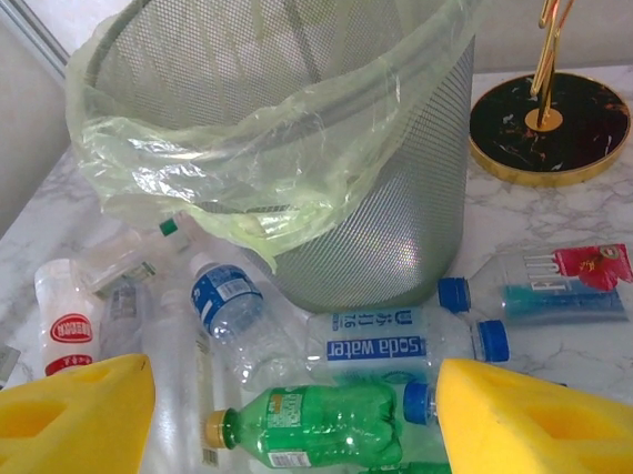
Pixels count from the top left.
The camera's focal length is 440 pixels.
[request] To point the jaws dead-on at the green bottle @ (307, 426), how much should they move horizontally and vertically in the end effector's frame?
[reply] right: 0.8 centimetres and down: 21.4 centimetres
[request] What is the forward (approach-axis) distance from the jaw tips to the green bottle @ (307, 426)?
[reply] 16.2 centimetres
